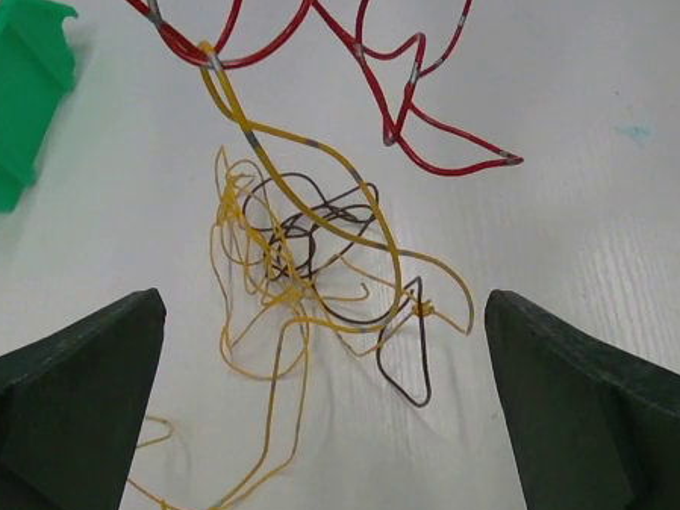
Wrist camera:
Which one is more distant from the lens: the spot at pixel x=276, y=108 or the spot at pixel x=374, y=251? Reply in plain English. Between the spot at pixel x=276, y=108 and the spot at pixel x=374, y=251, the object deeper in the scene is the spot at pixel x=276, y=108.
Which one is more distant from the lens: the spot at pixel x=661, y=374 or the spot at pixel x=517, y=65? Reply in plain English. Between the spot at pixel x=661, y=374 and the spot at pixel x=517, y=65, the object deeper in the scene is the spot at pixel x=517, y=65.
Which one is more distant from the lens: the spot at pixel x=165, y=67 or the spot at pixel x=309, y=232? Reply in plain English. Between the spot at pixel x=165, y=67 and the spot at pixel x=309, y=232, the object deeper in the scene is the spot at pixel x=165, y=67.
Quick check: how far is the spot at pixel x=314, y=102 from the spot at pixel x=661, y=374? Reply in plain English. The vector from the spot at pixel x=314, y=102 to the spot at pixel x=661, y=374 has a length of 33.8 cm.
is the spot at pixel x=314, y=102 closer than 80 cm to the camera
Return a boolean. true
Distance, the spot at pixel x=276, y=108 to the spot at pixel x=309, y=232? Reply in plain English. Between the spot at pixel x=276, y=108 and the spot at pixel x=309, y=232, the distance is 10.6 cm.
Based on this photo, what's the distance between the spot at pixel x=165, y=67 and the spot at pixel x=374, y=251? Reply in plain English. The distance of the spot at pixel x=165, y=67 from the spot at pixel x=374, y=251 is about 23.8 cm.
